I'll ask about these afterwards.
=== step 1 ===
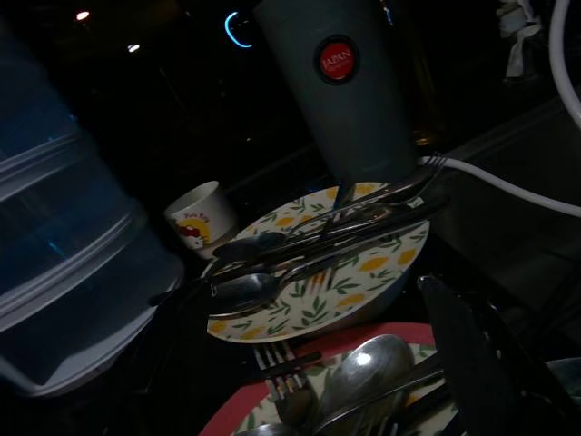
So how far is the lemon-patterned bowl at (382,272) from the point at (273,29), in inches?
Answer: About 10.9 inches.
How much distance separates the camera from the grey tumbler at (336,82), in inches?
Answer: About 14.8 inches.
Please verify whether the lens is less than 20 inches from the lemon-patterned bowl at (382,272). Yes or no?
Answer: Yes.
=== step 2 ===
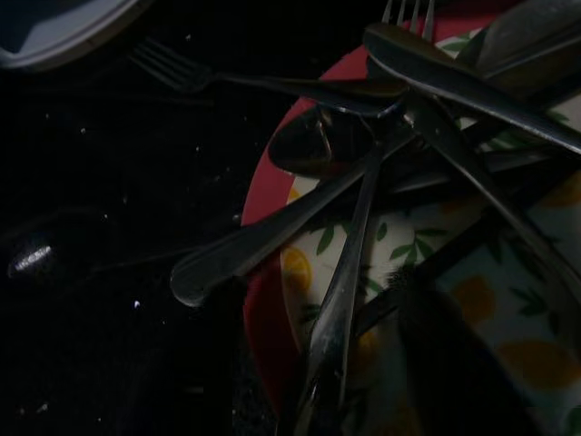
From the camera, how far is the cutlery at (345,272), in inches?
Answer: About 4.1 inches.
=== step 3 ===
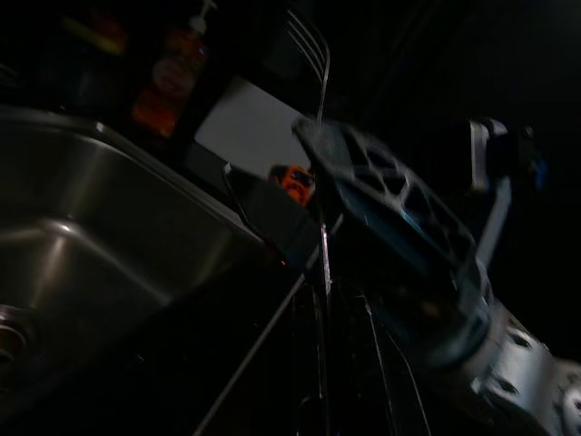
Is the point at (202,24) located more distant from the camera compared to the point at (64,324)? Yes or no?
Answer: Yes.
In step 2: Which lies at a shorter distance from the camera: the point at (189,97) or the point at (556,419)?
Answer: The point at (556,419).
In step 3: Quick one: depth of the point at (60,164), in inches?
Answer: About 20.7 inches.
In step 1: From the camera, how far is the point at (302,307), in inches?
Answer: About 9.0 inches.
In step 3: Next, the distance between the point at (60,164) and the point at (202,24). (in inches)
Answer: About 12.8 inches.
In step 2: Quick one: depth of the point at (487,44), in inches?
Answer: About 5.7 inches.
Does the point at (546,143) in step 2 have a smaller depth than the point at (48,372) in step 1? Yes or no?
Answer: Yes.
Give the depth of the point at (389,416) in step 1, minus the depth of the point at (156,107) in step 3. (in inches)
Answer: -18.7 inches.
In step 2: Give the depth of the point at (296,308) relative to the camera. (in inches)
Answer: About 5.1 inches.
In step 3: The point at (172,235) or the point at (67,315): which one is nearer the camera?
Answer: The point at (67,315).
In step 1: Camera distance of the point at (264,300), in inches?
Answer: About 9.6 inches.
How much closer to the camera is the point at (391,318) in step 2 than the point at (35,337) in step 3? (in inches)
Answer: 13.0 inches.
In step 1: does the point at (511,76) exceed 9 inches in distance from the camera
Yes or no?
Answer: Yes.
